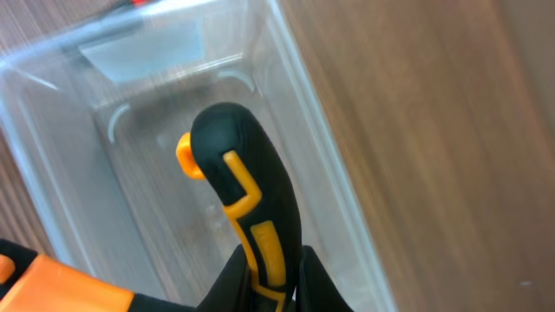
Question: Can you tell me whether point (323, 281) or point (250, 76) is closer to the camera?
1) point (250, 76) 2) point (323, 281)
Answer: 2) point (323, 281)

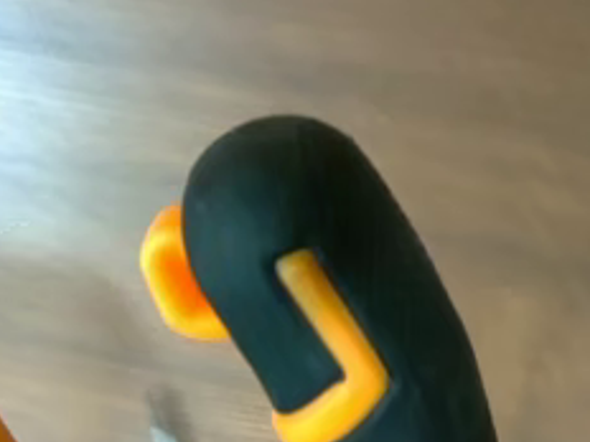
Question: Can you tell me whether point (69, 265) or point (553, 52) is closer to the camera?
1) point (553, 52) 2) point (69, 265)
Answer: 1) point (553, 52)

